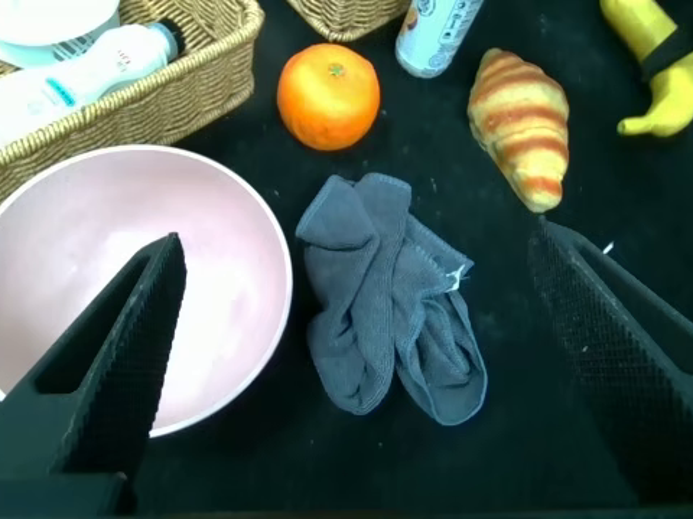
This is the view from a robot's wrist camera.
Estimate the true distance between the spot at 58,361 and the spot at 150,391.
21 millimetres.
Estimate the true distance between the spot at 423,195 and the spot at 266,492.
226 millimetres.
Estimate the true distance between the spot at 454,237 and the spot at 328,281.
119 millimetres.
